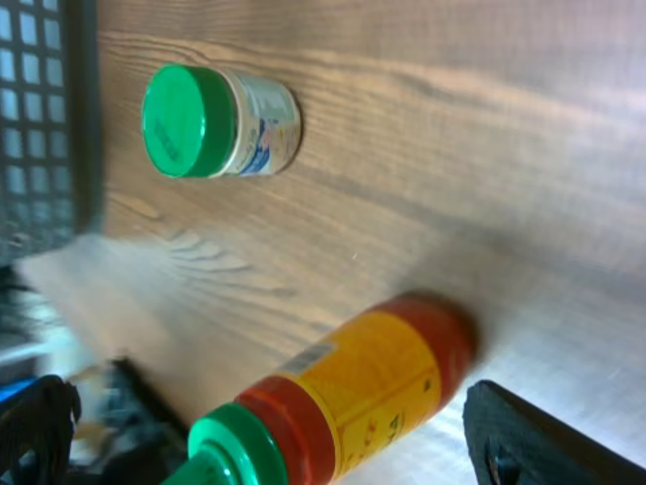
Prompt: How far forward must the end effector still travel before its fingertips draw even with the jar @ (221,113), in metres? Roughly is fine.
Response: 0.18 metres.

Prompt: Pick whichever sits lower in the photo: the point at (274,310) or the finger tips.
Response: The finger tips.

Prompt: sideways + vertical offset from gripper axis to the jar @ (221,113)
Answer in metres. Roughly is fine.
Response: 0.03 metres to the left, then 0.03 metres up.

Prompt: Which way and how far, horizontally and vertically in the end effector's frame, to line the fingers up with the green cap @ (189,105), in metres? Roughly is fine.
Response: 0.05 metres to the left, then 0.04 metres up.

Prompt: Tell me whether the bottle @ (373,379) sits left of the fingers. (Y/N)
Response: N.

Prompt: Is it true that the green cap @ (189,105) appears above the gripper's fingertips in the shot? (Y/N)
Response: Y.

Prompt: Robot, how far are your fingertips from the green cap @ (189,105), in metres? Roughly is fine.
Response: 0.19 metres.

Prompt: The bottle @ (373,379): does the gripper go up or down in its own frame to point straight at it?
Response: Down.

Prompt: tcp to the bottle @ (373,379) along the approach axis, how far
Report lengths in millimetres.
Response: 70 millimetres.

